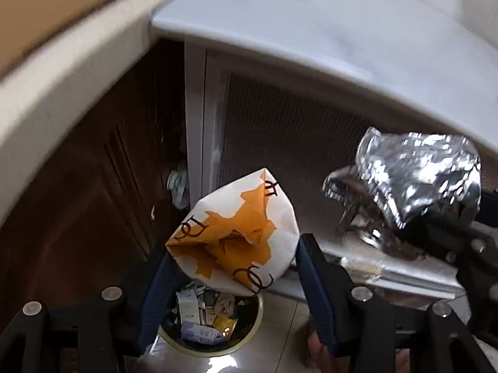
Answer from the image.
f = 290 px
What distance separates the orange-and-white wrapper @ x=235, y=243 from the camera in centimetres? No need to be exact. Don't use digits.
Eleven centimetres
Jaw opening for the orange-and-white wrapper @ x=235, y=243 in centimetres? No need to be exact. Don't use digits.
Five centimetres
